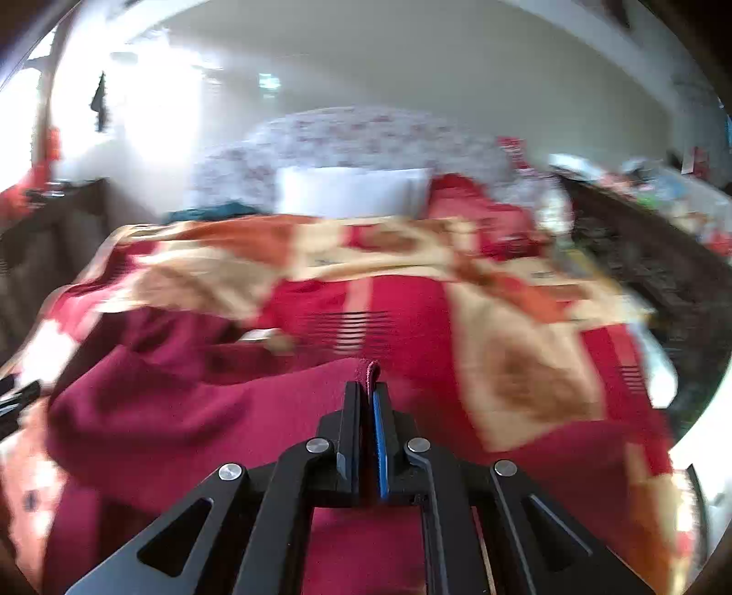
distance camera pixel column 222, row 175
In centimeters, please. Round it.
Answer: ~76 cm
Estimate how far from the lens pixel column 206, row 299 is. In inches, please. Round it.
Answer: ~13 in
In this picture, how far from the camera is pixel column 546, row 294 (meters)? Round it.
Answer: ~0.42 m
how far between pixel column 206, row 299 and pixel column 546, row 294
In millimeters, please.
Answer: ~543 mm
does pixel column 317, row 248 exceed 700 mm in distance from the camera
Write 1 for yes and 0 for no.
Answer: 0
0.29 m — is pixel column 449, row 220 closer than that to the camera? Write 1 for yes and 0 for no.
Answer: 0
